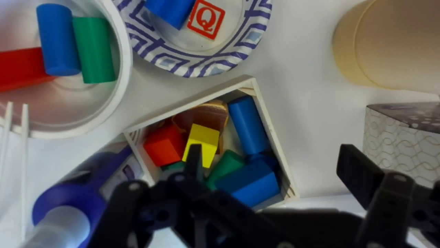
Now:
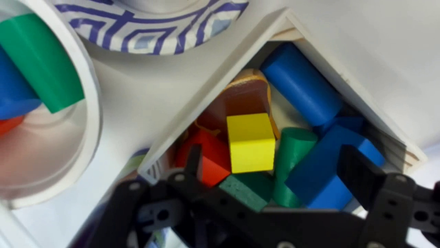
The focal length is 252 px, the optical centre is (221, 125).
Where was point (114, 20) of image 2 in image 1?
[152, 42]
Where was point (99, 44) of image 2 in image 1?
[139, 53]
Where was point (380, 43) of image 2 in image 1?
[309, 117]
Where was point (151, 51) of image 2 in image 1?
[169, 69]
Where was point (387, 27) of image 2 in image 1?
[315, 109]
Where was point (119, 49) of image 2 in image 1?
[149, 61]
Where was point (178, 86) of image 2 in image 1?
[174, 97]
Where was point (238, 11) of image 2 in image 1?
[229, 67]
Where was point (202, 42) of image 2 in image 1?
[202, 76]
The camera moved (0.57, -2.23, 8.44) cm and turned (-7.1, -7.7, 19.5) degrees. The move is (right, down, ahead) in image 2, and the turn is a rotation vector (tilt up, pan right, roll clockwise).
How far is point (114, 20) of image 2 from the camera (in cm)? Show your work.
Match in image 1: (152, 42)
Lens distortion: small
Corrected for the turn = (152, 42) rotated by (7.1, 7.7, -19.5) degrees = (156, 33)
Parallax in x = 156 - 114 = 42 px
Pixels from centre = 156 - 221 = -65 px
Depth = (focal length · move right - pixels from centre · move ahead) / parallax = (252 · 0.57 - (-65) · 8.44) / 42 = (143.64 - (-548.6)) / 42 = 692.24 / 42 = 16.5 cm
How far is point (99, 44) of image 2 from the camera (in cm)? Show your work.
Match in image 1: (139, 53)
Lens distortion: small
Corrected for the turn = (139, 53) rotated by (7.1, 7.7, -19.5) degrees = (148, 48)
Parallax in x = 148 - 99 = 49 px
Pixels from centre = 148 - 221 = -73 px
Depth = (focal length · move right - pixels from centre · move ahead) / parallax = (252 · 0.57 - (-73) · 8.44) / 49 = (143.64 - (-616.12)) / 49 = 759.76 / 49 = 15.5 cm
